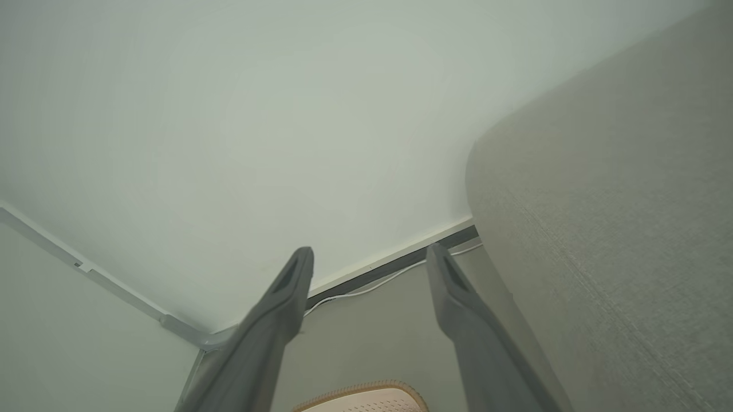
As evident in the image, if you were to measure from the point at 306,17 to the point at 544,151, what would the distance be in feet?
1.419

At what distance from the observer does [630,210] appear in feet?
0.695

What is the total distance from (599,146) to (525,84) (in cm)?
35.8

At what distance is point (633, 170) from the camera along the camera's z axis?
0.748 ft

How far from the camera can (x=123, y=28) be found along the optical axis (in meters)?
0.463

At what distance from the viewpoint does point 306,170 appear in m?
0.636

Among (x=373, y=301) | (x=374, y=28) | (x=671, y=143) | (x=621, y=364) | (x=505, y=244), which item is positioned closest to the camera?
(x=621, y=364)

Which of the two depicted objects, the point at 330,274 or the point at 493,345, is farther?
the point at 330,274

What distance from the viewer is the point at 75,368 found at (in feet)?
2.079

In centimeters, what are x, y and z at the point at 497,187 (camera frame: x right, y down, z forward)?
(16.9, -5.1, 36.0)

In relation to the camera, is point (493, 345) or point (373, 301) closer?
point (493, 345)

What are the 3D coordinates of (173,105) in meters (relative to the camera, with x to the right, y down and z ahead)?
(-0.376, -0.239, 0.542)

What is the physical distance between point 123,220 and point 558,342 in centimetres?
91.0

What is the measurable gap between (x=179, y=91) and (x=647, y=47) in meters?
0.738

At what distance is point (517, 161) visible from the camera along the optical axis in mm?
346

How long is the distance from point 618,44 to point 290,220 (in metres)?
0.777

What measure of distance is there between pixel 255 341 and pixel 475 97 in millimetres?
621

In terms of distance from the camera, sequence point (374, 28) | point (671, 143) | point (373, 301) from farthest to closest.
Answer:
1. point (373, 301)
2. point (374, 28)
3. point (671, 143)

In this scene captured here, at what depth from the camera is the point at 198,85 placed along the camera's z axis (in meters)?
0.523

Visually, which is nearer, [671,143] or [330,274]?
[671,143]

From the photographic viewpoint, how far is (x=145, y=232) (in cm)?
71.7

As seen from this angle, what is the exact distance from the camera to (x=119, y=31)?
46.4cm

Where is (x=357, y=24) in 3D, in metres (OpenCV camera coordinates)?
(-0.014, -0.350, 0.478)
